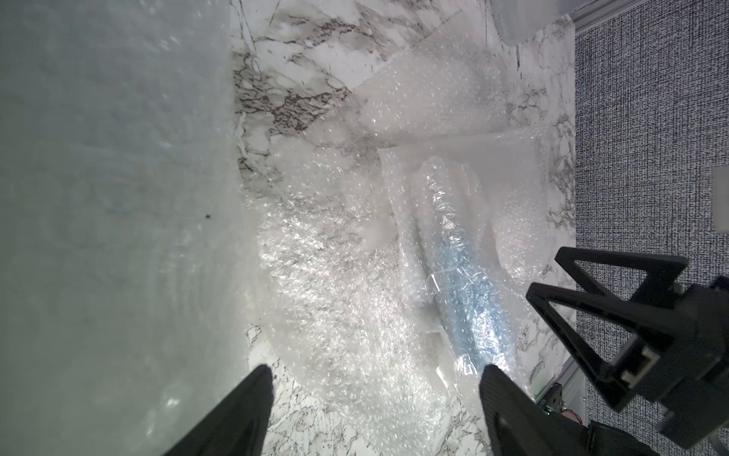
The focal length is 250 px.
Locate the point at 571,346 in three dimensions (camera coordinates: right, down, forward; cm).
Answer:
(12.5, 6.7, 16.0)

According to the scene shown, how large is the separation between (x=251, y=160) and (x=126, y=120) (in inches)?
2.35

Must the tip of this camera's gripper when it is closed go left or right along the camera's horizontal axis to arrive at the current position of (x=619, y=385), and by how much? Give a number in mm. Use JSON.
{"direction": "right", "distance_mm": 137}

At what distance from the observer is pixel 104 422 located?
127 mm

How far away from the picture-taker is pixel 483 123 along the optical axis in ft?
1.094

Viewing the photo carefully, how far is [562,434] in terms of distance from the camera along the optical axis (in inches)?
2.50

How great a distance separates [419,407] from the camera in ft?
0.879

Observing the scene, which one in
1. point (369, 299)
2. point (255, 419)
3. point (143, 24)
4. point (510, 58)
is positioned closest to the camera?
point (255, 419)

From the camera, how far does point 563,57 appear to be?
0.514m

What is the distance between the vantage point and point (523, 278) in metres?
0.415

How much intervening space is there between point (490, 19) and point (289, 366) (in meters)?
0.450

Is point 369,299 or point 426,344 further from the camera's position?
point 426,344

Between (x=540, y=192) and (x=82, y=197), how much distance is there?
1.806 ft

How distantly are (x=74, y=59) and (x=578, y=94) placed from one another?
836mm

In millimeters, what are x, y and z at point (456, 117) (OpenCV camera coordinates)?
(97, -125, 298)

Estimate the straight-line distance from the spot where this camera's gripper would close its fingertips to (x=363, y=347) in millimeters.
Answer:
135

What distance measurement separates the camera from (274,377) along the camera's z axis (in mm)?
177

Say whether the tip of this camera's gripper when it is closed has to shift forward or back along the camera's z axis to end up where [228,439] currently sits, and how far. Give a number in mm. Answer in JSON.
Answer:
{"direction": "back", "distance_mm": 28}

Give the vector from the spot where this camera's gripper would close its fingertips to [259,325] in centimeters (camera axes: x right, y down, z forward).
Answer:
(-7.6, 0.8, 7.5)

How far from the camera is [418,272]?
0.245m

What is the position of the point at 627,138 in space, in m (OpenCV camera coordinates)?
(0.553, -0.191, 0.554)

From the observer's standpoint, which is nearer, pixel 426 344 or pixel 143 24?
pixel 143 24

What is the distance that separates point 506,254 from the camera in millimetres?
378

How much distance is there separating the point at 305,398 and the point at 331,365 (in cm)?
2.7

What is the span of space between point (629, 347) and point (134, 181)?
0.278 metres

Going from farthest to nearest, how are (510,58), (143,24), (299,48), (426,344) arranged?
1. (510,58)
2. (426,344)
3. (299,48)
4. (143,24)

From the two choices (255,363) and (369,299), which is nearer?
(255,363)
